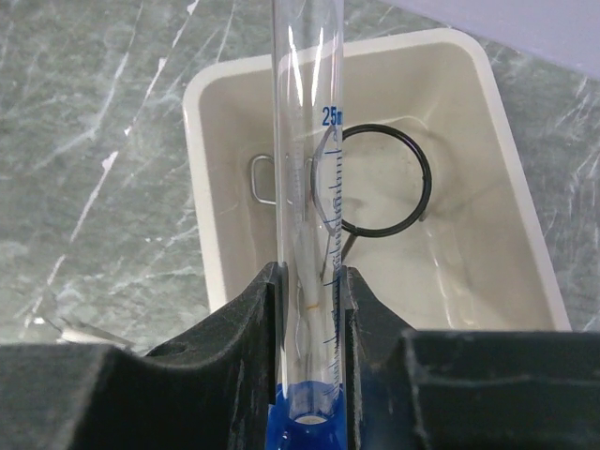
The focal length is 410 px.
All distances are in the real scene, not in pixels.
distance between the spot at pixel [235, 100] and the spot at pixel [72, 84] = 9.7 inches
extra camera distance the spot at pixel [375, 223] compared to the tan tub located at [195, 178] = 5.3 inches
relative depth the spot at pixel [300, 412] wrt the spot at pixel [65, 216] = -11.1 inches
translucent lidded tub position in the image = not in this picture
